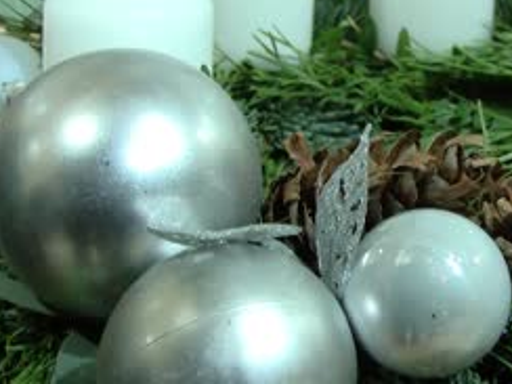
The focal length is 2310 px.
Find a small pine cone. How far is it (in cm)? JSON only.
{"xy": [387, 179], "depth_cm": 82.3}
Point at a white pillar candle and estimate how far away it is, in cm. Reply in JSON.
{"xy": [129, 17], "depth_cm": 89.1}
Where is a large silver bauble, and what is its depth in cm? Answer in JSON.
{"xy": [114, 173], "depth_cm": 77.8}
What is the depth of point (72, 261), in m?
0.784
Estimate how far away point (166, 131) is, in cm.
78.5
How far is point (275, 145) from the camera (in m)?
0.941
